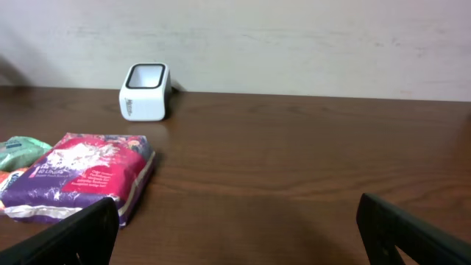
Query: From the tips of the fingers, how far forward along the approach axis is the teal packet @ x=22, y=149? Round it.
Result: around 0.22 meters
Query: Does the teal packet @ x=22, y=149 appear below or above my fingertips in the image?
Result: above
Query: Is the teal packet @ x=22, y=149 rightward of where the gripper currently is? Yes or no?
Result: no
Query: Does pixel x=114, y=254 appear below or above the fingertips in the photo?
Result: below
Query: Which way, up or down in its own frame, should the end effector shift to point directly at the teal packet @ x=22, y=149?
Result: down
